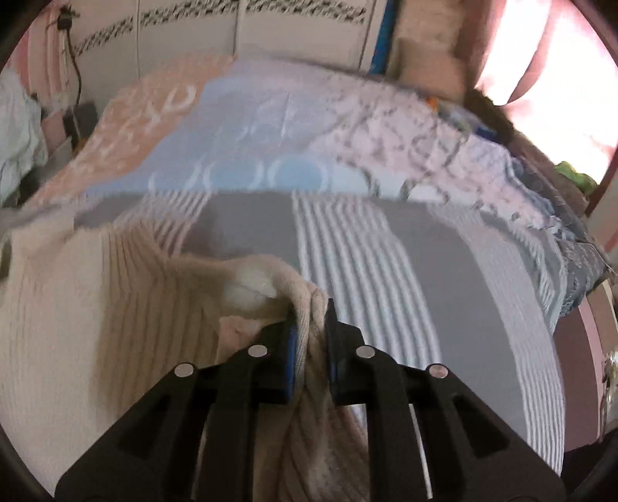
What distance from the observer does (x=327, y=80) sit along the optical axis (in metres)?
1.06

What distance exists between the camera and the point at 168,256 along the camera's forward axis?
146 mm

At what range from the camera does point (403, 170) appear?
18.37 inches

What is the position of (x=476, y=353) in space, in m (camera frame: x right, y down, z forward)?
(0.127, 0.081, 0.136)

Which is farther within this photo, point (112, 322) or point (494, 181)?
point (494, 181)

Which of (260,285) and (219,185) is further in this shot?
(219,185)

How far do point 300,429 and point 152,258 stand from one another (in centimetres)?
13.8

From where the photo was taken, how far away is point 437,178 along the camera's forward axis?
0.56 meters

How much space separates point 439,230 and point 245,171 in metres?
0.28

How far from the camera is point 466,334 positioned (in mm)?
146

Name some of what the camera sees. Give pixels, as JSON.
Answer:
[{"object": "cream ribbed knit garment", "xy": [97, 317]}]

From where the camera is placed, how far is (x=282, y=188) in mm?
333

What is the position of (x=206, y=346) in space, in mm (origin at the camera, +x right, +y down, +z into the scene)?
(-53, 51, 108)

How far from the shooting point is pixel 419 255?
0.19m

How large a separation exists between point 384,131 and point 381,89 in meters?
0.85

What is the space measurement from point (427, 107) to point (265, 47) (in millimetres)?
1293

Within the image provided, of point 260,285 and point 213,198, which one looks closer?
point 260,285

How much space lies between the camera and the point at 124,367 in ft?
0.29
